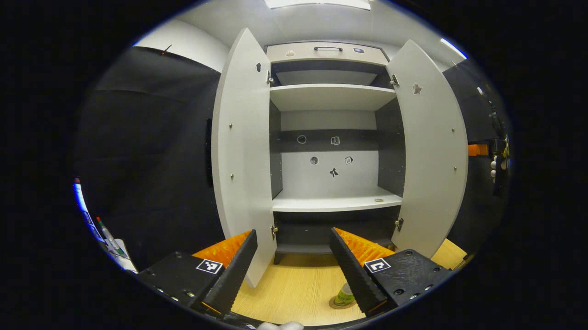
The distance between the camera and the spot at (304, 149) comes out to 66 centimeters.
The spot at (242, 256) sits 10 centimeters from the camera.
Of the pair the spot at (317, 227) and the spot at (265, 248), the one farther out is the spot at (317, 227).
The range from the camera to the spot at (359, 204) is 43 centimeters.
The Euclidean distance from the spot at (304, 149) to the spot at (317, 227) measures 42 centimeters.
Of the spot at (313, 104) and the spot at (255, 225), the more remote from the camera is the spot at (313, 104).
